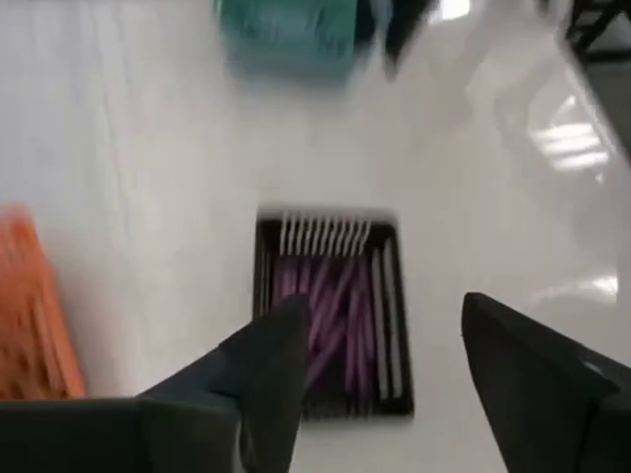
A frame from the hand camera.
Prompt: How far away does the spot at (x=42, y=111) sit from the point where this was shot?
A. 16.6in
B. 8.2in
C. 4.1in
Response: A

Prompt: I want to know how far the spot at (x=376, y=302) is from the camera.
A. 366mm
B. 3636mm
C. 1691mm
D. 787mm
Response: A

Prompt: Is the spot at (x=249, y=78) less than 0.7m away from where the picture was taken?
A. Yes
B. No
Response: A

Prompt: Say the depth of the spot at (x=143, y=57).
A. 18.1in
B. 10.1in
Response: A

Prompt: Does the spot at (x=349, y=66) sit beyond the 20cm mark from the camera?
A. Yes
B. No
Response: A

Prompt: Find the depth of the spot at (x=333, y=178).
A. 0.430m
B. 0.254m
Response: A

